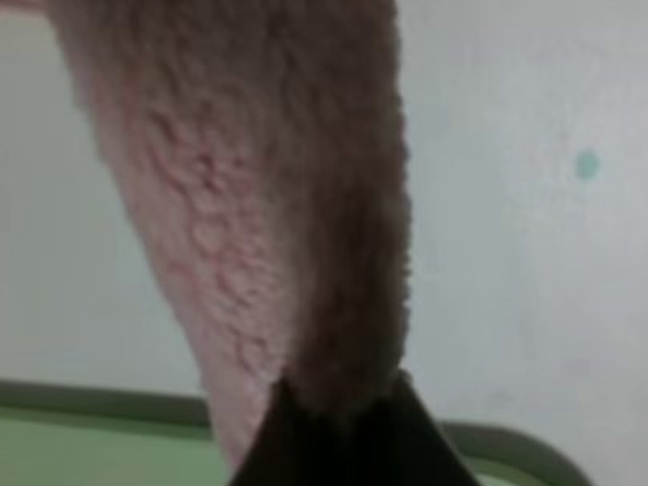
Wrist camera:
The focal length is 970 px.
Need depth of the spot at column 429, row 217 from the camera. [centimetres] Answer in JSON.

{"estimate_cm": 30.2}

20 cm: is the spot at column 20, row 199 farther than that from the camera? Answer in JSON.

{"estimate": true}

Looking at this photo, would you say the spot at column 629, row 440 is nearer to the camera than the spot at column 92, row 316? Answer in JSON.

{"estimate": true}

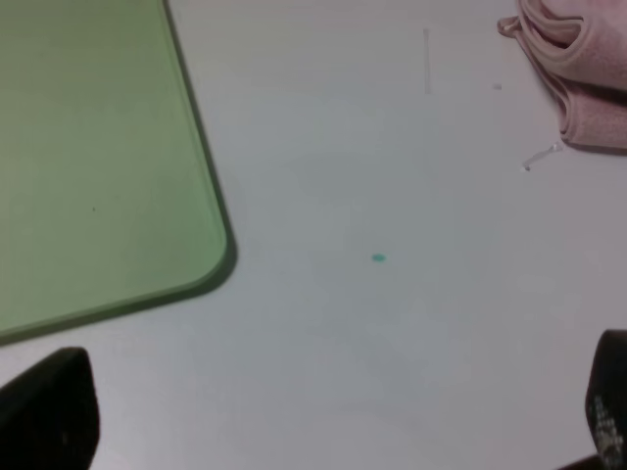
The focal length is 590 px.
Need depth of the spot at column 434, row 21 from the camera. [centimetres] Answer in JSON.

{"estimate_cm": 56.4}

100 cm: is the spot at column 320, row 47 farther than that from the camera? Answer in JSON.

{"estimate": false}

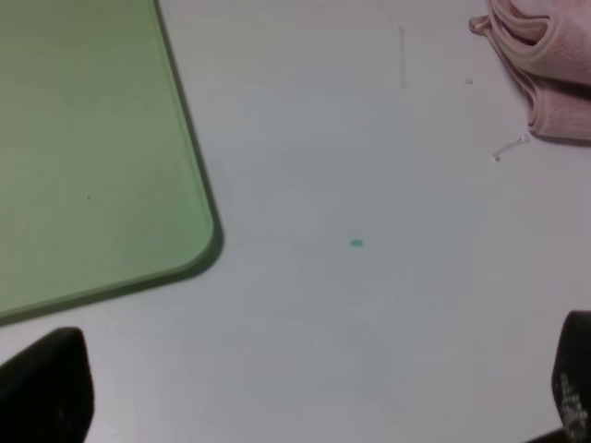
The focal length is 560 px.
Need depth of the spot at column 209, row 226 from the camera. [centimetres] Answer in JSON.

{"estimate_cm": 42.2}

40 cm: is the spot at column 70, row 40 farther than that from the camera? Answer in JSON.

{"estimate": true}

